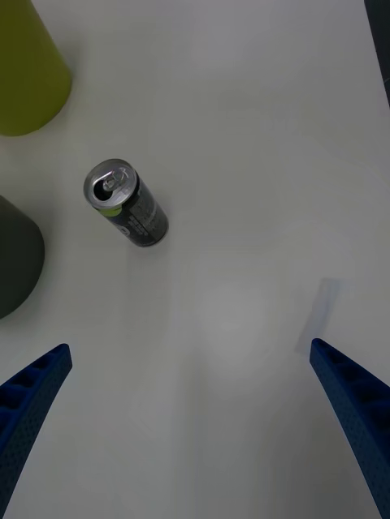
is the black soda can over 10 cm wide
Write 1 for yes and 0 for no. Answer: 0
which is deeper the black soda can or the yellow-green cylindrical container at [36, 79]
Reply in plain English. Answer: The yellow-green cylindrical container lies farther out.
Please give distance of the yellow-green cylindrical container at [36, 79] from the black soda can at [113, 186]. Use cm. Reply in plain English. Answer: The distance is about 26.1 cm.
